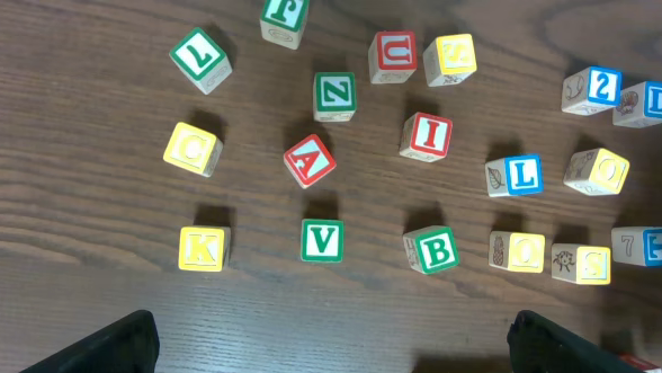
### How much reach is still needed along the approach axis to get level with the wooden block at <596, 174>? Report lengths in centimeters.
about 20.5cm

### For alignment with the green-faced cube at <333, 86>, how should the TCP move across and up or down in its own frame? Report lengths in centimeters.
right 0.3cm, up 3.0cm

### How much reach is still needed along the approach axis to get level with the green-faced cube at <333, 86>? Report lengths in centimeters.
about 21.3cm

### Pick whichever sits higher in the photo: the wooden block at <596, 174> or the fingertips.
the wooden block at <596, 174>

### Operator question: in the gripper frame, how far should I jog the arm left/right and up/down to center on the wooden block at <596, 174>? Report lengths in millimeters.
right 216mm, down 36mm

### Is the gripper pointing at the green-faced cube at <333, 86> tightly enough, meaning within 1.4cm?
no

